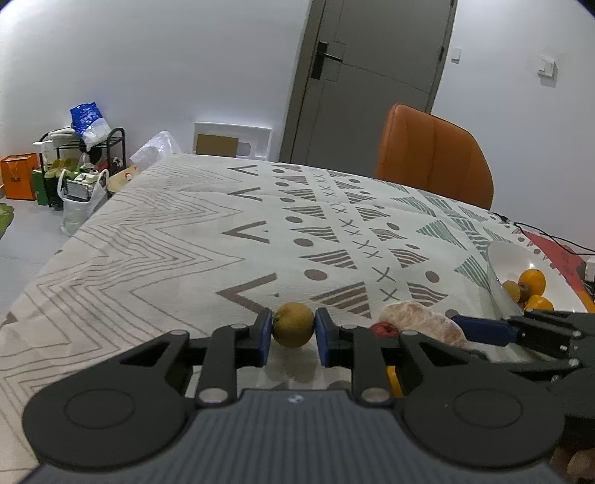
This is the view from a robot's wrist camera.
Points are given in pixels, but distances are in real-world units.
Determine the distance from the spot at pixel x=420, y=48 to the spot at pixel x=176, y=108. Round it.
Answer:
152cm
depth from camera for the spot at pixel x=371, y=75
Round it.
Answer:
135cm
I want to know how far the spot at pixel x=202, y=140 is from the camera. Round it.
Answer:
145cm
